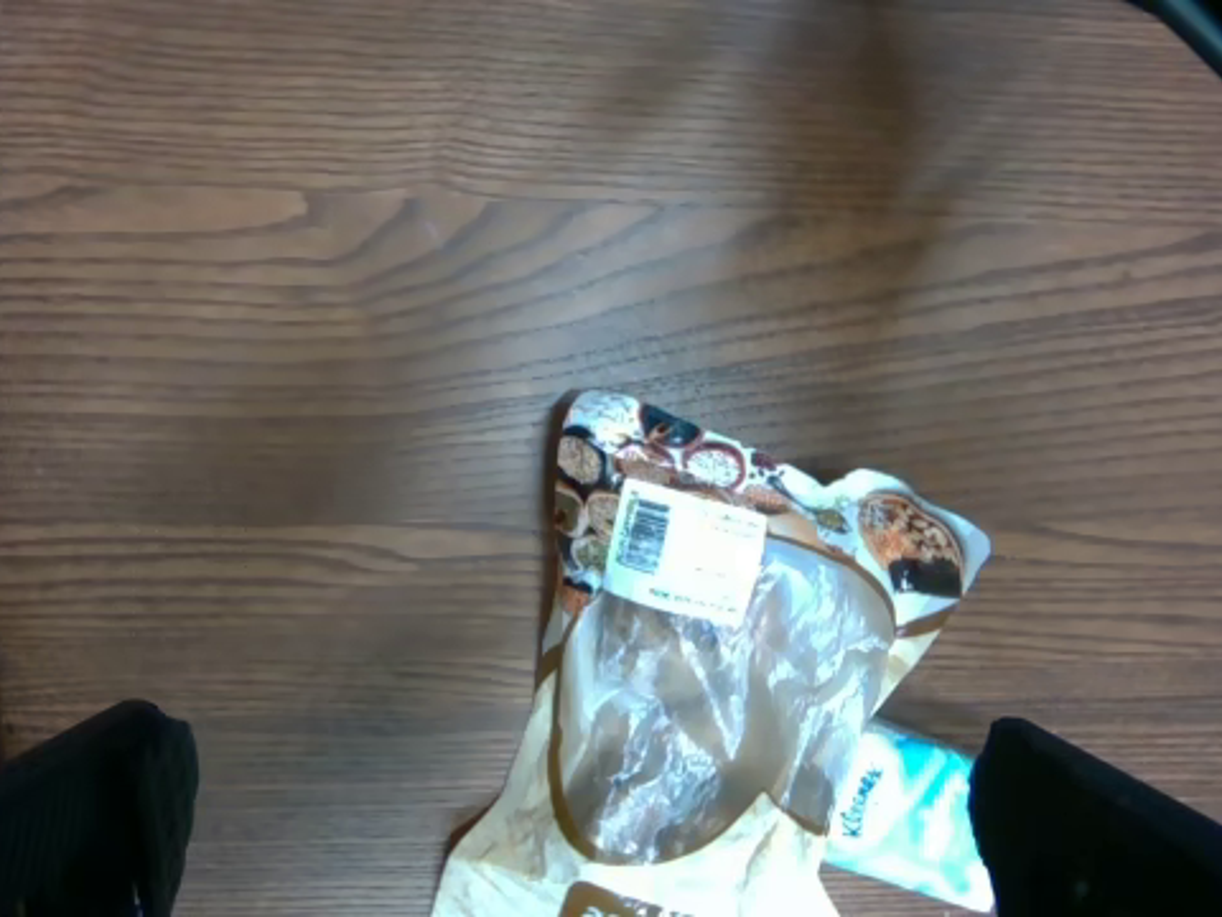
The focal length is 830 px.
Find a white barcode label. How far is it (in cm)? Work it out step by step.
Position in the image: (681, 546)
Edges: (612, 536), (759, 571)
Apparent size = sqrt((759 - 612)^2 + (571 - 536)^2) = 151 px
Physical size ≈ 4.9 cm
Depth = focal length * physical size / apparent size = 830 * 4.9 / 151 = 26.9 cm
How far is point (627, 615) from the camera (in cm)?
28.3
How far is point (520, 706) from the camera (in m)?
0.32
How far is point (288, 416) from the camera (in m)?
0.30
